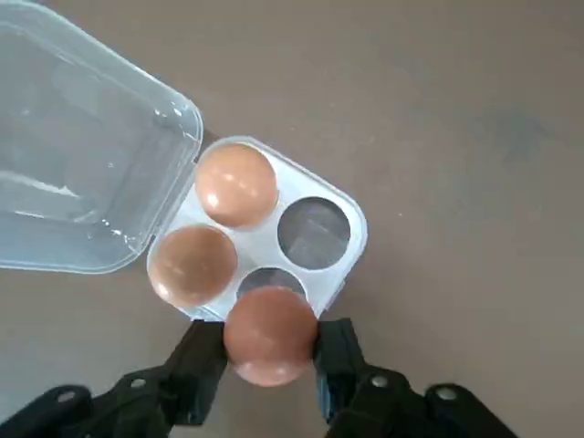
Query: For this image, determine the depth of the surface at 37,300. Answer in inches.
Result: About 9.4in
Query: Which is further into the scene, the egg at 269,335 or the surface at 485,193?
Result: The surface at 485,193
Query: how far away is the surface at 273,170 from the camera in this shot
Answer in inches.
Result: About 7.5in
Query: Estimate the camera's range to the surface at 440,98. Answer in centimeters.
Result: About 21.6cm
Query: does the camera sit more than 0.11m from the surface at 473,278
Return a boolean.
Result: True
